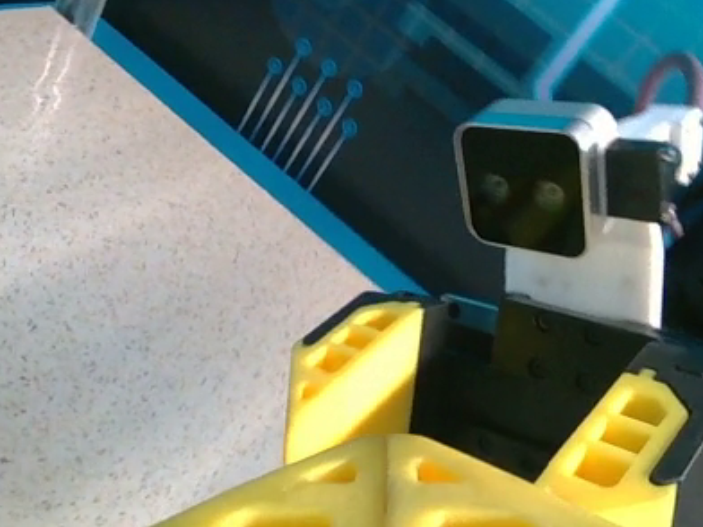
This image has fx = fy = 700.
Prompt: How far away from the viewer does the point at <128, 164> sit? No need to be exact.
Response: Approximately 67 centimetres.

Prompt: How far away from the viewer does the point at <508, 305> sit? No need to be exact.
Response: Approximately 22 centimetres.

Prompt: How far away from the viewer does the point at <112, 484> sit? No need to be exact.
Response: Approximately 45 centimetres.

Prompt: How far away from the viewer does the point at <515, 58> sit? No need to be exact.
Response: Approximately 65 centimetres.

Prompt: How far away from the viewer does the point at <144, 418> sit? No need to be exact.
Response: Approximately 49 centimetres.

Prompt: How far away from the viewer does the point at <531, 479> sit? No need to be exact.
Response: Approximately 22 centimetres.

